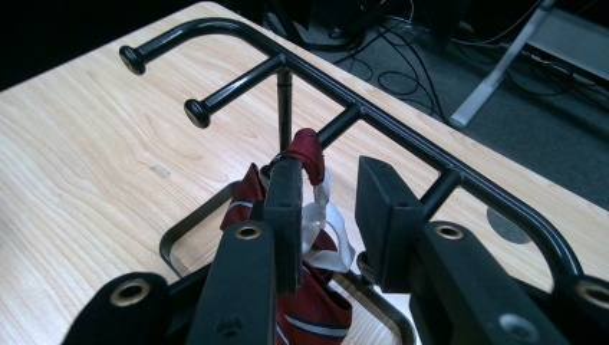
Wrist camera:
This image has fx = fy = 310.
Between pixel (453,143) and the black metal rack at (401,125), the one more in the foreground is the black metal rack at (401,125).
Between pixel (441,154) and pixel (223,52), the one more in the foreground is pixel (441,154).
Between pixel (310,121) and pixel (72,288), the one more in the foreground is pixel (72,288).
distance from the black metal rack at (401,125) to pixel (310,121) is roughly 26.6 cm
Going straight from pixel (453,143) to pixel (223,52) covers 33.3 cm.
